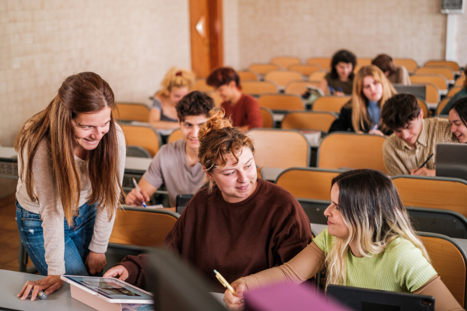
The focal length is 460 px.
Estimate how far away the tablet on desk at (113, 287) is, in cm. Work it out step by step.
Edges: (61, 277), (153, 302)
Physical size ≈ 30.4 cm
Size in pixels = √((153 - 61)² + (302 - 277)²) = 95 px
Depth = focal length × physical size / size in pixels = 460 × 30.4 / 95 = 147.2 cm
